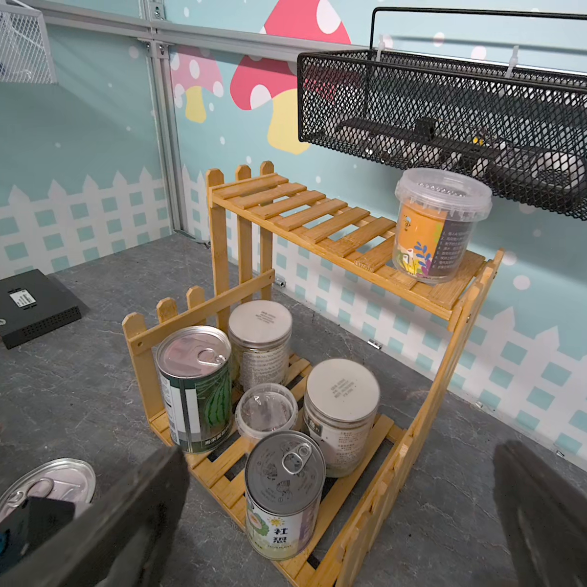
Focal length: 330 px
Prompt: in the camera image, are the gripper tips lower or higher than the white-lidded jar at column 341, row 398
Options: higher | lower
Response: lower

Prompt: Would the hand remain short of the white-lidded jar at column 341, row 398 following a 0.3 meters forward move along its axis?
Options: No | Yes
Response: No

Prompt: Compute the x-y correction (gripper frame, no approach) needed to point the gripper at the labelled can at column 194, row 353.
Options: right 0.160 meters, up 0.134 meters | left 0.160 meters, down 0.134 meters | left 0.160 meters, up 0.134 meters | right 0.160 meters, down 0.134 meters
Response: left 0.160 meters, down 0.134 meters

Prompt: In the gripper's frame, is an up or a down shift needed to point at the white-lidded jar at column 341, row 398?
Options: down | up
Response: down

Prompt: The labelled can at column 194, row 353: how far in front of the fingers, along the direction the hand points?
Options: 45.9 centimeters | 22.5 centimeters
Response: 22.5 centimeters

